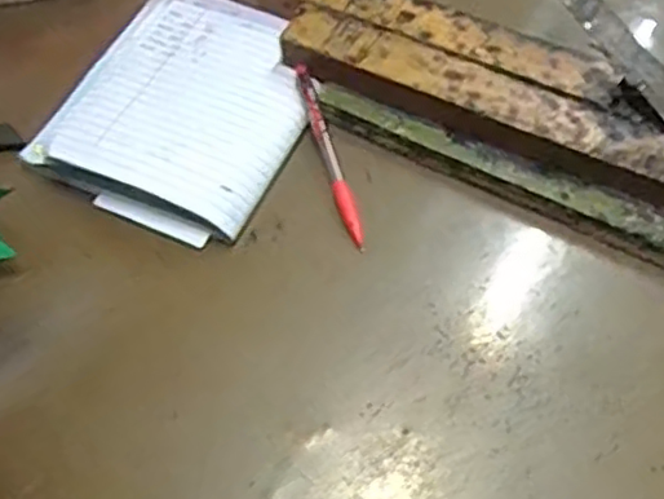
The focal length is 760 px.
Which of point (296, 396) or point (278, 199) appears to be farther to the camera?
point (278, 199)

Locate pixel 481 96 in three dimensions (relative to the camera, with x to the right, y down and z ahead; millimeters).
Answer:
(94, -94, 487)

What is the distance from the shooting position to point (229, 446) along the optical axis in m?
0.41

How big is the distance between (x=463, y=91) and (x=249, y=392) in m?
0.23

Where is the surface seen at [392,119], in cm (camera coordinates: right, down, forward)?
(4.1, -8.3, 51.6)

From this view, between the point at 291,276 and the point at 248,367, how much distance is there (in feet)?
0.21

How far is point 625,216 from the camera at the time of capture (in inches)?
18.35

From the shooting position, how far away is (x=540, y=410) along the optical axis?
1.349 ft

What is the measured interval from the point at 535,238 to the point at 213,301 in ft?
0.66

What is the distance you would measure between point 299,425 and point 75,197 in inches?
8.51

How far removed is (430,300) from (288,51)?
19.6 centimetres

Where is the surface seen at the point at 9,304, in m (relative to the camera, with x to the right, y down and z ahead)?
(-0.185, 0.034, 0.461)

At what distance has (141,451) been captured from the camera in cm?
40.9

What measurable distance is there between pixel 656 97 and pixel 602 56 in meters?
0.04

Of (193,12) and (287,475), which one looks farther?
(193,12)

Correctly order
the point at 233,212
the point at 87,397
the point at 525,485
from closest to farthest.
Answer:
1. the point at 525,485
2. the point at 87,397
3. the point at 233,212

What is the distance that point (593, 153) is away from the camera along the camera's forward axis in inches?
18.33

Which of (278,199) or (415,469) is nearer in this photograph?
(415,469)

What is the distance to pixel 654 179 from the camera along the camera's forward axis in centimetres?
45.2

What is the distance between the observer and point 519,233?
47.6cm

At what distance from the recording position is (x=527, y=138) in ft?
1.58

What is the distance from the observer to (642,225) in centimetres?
46.2

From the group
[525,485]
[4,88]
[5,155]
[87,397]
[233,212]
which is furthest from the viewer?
[4,88]
